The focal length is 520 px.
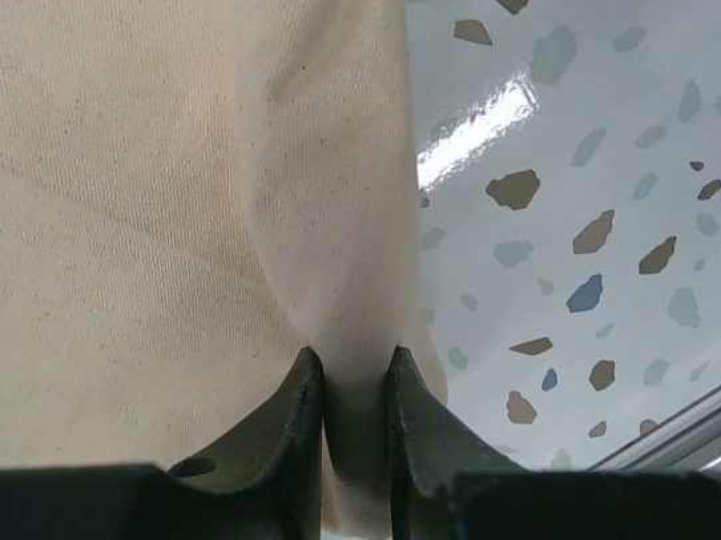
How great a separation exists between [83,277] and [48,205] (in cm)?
2.6

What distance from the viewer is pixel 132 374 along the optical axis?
0.648ft

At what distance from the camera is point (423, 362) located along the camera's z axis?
20.7cm

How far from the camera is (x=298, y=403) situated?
0.335 ft

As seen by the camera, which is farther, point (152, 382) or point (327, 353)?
point (152, 382)

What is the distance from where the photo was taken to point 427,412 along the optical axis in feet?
0.31

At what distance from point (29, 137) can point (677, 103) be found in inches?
8.53

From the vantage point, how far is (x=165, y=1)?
0.15 m

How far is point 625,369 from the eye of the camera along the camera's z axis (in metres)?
0.22

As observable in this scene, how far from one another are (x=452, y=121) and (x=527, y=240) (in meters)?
0.05

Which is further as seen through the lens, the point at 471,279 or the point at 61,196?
the point at 471,279

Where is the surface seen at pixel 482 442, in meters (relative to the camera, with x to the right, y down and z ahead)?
(0.019, 0.026, 0.078)

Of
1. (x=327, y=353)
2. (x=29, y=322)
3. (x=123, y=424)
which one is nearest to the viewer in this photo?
(x=327, y=353)

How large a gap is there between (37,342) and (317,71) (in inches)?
5.42

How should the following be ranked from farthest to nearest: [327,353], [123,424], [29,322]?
[123,424] > [29,322] > [327,353]

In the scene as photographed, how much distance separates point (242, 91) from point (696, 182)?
0.17m

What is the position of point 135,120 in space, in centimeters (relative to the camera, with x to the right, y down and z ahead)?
(-7.0, -4.7, 16.5)

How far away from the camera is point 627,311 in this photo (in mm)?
211

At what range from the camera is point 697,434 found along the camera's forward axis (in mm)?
241

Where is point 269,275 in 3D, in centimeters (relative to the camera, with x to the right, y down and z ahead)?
(-3.0, 0.2, 17.5)

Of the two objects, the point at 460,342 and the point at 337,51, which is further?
the point at 460,342

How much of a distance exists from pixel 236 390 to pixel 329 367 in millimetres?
85

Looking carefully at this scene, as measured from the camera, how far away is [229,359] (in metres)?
0.20
